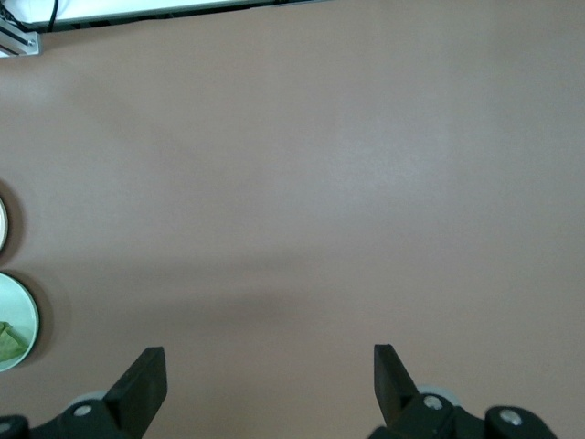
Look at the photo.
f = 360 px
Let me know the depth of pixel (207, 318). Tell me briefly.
About 26.5 inches.
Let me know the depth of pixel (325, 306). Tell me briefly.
About 25.9 inches.
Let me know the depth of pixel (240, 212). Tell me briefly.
About 25.9 inches.
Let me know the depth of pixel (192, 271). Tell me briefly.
About 26.4 inches.
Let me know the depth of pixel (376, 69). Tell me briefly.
About 24.7 inches.
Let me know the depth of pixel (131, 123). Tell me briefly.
About 26.1 inches.
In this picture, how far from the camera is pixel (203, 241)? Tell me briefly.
I'd say 26.2 inches.
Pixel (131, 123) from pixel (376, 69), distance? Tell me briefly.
Roughly 18.2 inches.
